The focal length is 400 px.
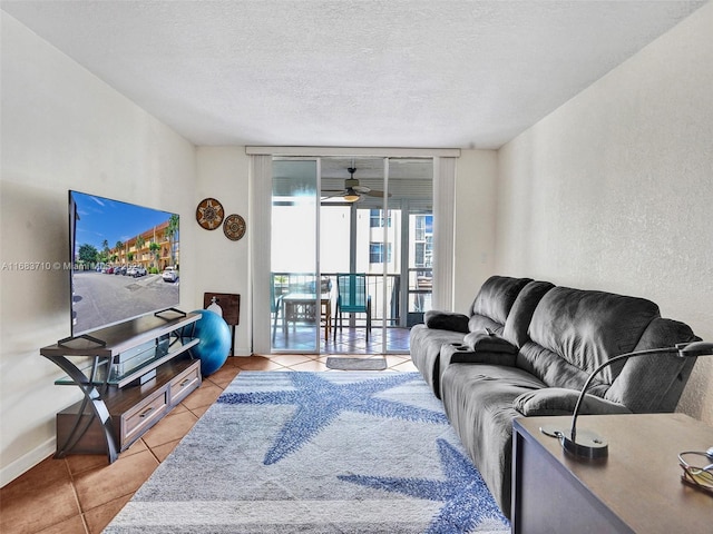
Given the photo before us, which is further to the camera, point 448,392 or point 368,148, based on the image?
point 368,148

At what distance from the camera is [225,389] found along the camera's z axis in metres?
3.54

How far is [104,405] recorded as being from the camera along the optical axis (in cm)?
235

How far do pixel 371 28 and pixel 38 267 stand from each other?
2.33 metres

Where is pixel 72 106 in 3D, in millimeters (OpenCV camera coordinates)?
(-1843, -1047, 2594)

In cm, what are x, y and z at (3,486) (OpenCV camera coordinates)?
(-183, 114, 207)

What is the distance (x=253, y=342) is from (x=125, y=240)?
235 centimetres

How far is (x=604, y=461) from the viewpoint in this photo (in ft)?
3.50

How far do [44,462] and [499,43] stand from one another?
142 inches

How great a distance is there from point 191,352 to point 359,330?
2.97m

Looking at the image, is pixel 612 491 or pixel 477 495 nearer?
pixel 612 491

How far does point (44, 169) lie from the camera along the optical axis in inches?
92.3

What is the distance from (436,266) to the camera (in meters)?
4.80

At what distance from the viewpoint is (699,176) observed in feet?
6.48

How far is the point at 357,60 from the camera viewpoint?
2531 mm

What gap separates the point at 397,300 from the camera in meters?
5.95

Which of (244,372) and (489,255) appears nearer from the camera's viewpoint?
(244,372)

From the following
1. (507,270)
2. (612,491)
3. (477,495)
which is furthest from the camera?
(507,270)

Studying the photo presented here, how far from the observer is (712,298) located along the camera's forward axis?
1888mm

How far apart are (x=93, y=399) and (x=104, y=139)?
72.7 inches

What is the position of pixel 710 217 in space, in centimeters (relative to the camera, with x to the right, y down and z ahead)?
(169, -24, 191)

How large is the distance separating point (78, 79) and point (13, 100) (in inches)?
24.2

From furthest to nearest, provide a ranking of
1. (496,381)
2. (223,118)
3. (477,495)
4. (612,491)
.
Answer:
1. (223,118)
2. (496,381)
3. (477,495)
4. (612,491)
